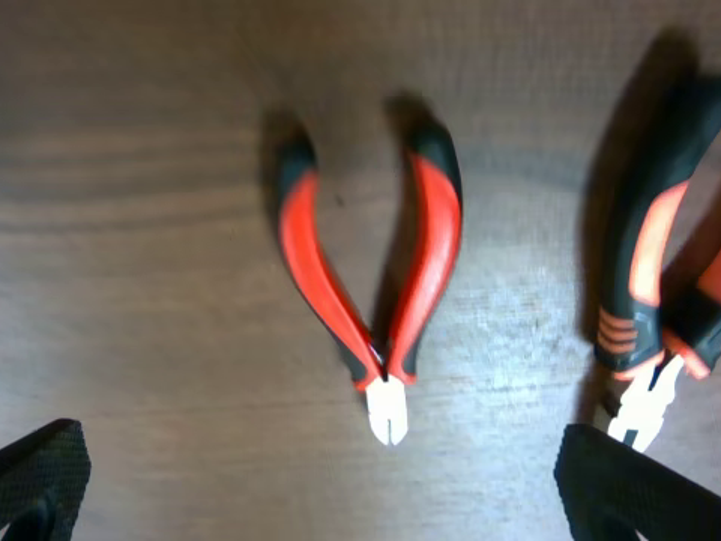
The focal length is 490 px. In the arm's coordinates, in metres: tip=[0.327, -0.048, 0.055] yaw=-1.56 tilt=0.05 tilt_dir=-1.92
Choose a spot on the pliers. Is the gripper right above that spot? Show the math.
Pliers: at (377, 355)
Where the gripper would land: (313, 308)
Offset right in the image ≈ 0.021 m
Offset up in the image ≈ -0.020 m
Image right, in the arm's axes = (cos(yaw), sin(yaw)) = (cos(-1.56), sin(-1.56)) = (0.011, -1.000)
Image up, in the arm's axes = (-sin(yaw), cos(yaw)) = (1.000, 0.011)
Move = offset right * image right + offset up * image up = 0.021 * (0.011, -1.000) + (-0.020) * (1.000, 0.011) = (-0.020, -0.021) m
Goal = tip + move = (0.327, -0.048) + (-0.020, -0.021) = (0.307, -0.069) m
Distance to move = sqrt((-0.020)^2 + (-0.021)^2) = 0.029 m
Lined up (within 0.02 m)? 0.029 >= 0.02, so no
